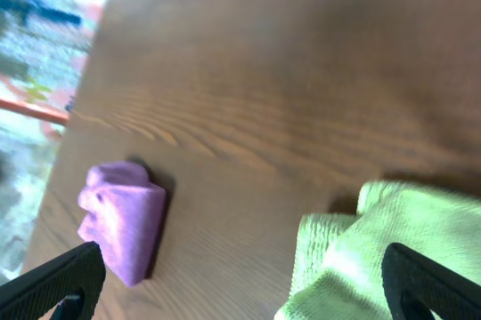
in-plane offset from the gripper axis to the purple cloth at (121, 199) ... 13.9 cm left / 11.3 cm down.
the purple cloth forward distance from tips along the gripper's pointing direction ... 21.5 cm.
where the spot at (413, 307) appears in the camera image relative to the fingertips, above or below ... Below.
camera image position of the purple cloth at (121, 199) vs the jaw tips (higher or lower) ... Higher.
